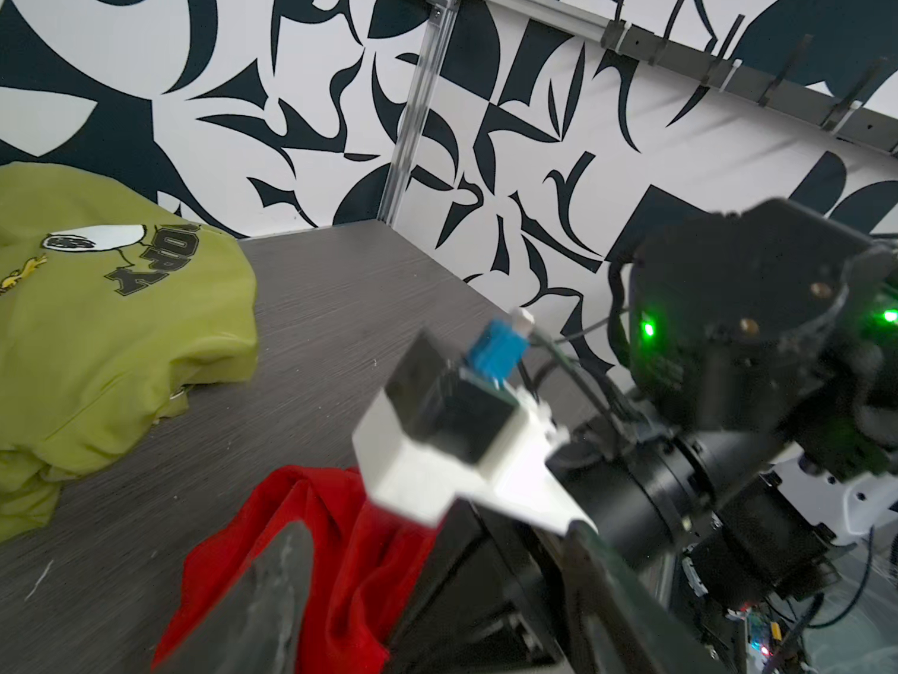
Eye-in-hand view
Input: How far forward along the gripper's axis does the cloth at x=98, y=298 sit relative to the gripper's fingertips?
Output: ~9.5 in
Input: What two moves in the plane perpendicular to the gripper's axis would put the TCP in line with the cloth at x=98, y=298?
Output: left by 10.7 in, down by 1.7 in
